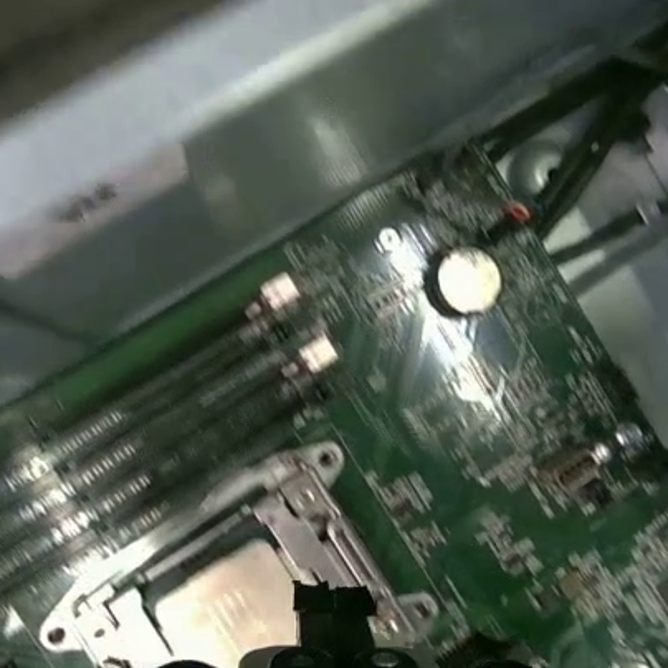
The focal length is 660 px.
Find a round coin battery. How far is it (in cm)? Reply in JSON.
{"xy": [467, 278], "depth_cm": 20.4}
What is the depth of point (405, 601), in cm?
20.4
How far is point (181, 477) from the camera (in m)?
0.196
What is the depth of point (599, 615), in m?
0.212
